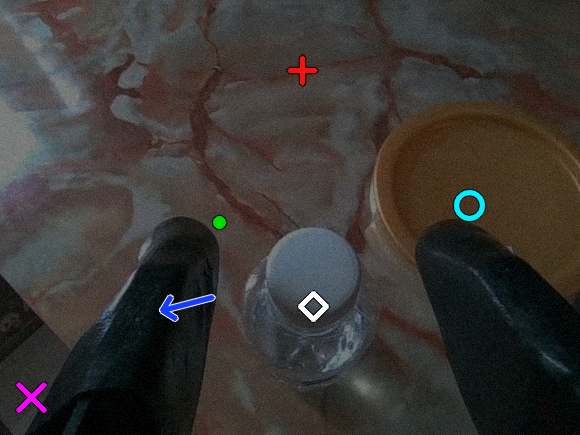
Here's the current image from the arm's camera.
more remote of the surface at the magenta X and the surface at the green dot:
surface at the magenta X
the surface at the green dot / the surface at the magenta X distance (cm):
90.6
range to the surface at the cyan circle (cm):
23.6
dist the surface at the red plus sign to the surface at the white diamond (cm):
27.7
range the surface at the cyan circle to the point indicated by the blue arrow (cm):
21.0
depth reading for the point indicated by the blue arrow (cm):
6.6
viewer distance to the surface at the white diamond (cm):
12.4
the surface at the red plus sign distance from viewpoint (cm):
35.6
